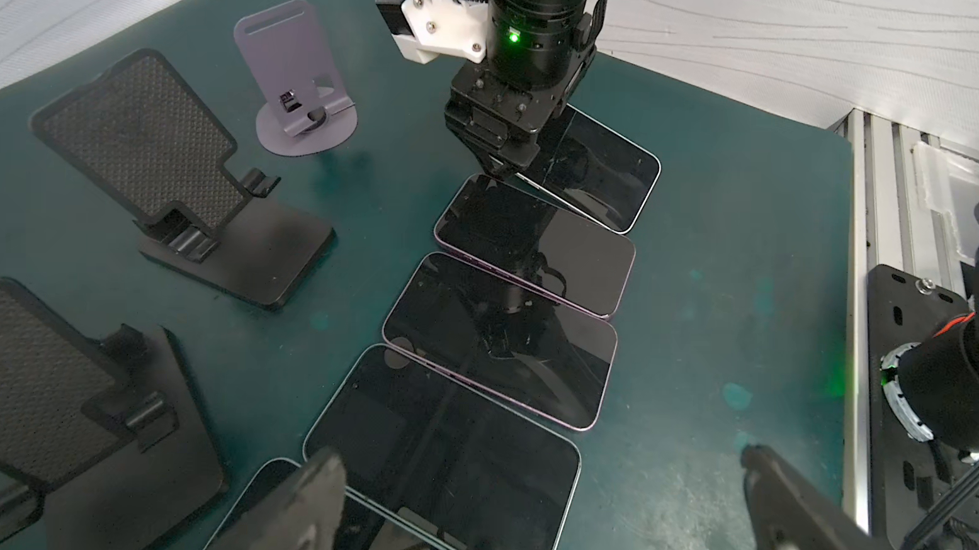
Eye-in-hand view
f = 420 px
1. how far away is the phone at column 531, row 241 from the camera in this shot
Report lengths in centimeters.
Roughly 32.9 cm.
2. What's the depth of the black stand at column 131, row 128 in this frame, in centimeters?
About 22.4 cm from the camera.
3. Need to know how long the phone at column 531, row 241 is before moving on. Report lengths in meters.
Looks like 0.149 m.
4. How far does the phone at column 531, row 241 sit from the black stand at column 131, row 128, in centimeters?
It's about 24.1 cm.
